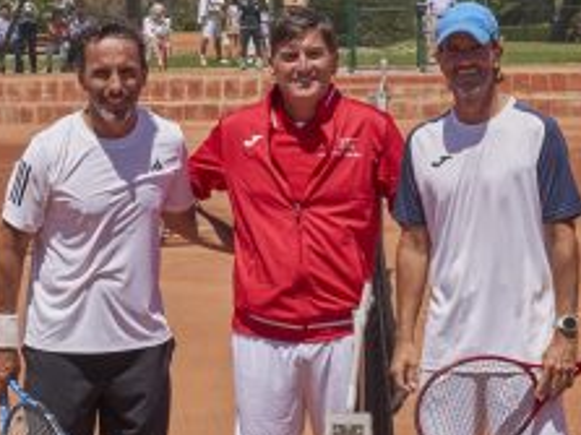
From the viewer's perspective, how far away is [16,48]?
35519mm

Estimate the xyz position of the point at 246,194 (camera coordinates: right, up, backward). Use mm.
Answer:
(-126, 67, -6030)

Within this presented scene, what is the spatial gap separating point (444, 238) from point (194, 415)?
4002 millimetres

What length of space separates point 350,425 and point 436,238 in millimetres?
1497

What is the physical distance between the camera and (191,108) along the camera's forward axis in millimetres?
32100

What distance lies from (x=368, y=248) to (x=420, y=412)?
0.61 meters

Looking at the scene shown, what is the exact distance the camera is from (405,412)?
9454mm

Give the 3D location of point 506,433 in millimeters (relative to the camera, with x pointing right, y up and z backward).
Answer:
(582, -582, -5675)

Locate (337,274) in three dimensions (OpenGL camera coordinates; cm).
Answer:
(13, -16, -592)

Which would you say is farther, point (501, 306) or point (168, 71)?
point (168, 71)

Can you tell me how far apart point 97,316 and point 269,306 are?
19.9 inches

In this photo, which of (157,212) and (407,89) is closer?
(157,212)

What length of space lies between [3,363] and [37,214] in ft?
1.42

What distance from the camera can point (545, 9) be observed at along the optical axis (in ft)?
123

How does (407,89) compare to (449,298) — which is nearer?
(449,298)

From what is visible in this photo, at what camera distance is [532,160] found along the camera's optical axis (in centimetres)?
563

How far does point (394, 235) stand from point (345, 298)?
35.0 ft

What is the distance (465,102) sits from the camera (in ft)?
18.5

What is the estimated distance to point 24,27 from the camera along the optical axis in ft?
116

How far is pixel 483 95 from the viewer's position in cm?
562

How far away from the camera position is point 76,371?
6036 mm
